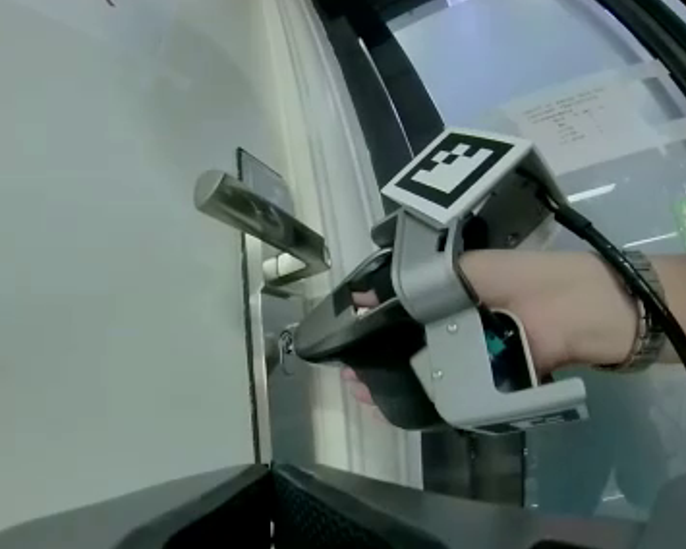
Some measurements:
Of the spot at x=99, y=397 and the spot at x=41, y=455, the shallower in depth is the spot at x=41, y=455.
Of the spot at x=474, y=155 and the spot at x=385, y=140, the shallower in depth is the spot at x=474, y=155.
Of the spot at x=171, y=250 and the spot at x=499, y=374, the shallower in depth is the spot at x=499, y=374.
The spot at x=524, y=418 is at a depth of 0.102 m.
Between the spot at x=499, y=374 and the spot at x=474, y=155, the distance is 0.107 m.
